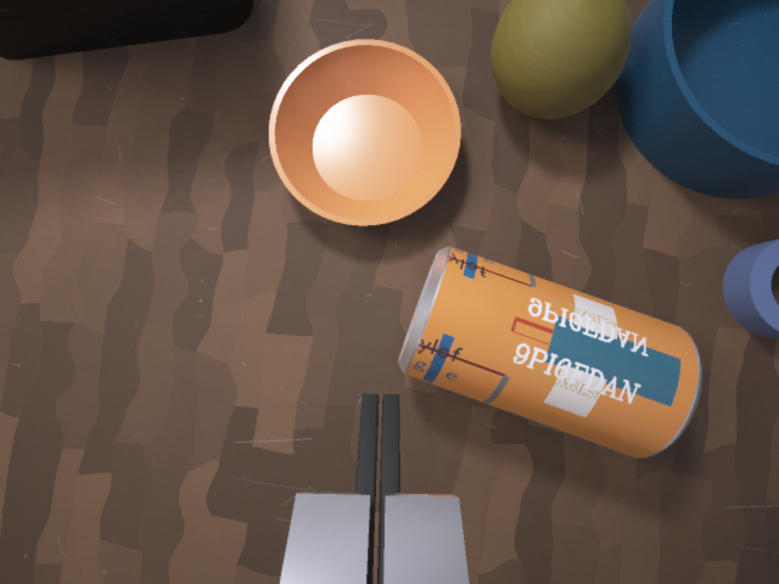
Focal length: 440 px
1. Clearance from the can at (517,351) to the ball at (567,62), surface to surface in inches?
About 3.2 inches.
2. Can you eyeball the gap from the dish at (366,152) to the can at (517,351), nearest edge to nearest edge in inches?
About 1.0 inches.
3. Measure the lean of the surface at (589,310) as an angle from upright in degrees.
About 47 deg.
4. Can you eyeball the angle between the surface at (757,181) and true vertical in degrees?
About 1 deg.
